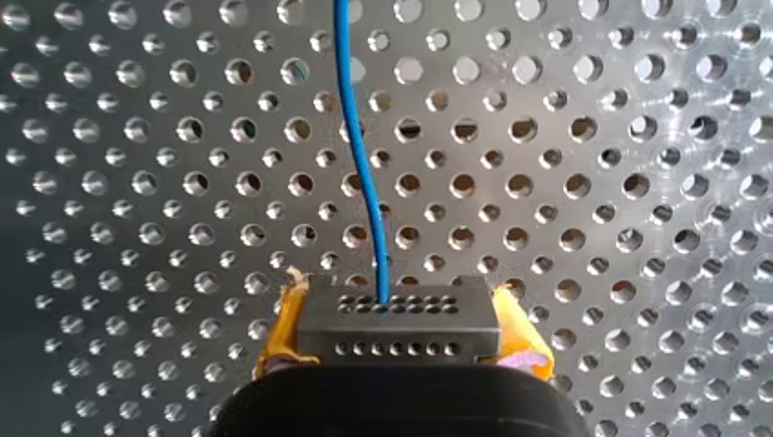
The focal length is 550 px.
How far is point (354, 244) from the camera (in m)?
0.211
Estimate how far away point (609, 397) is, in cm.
22.0
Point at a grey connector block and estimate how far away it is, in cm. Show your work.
Pixel: (436, 325)
Opposite edges: (299, 319), (496, 319)
Span in the image = 496 − 299 = 197 px
Real span ≈ 4.2 cm
Distance from the camera = focal length × real span / span in the image = 550 × 4.2 / 197 = 11.7 cm
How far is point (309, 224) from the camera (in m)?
0.209
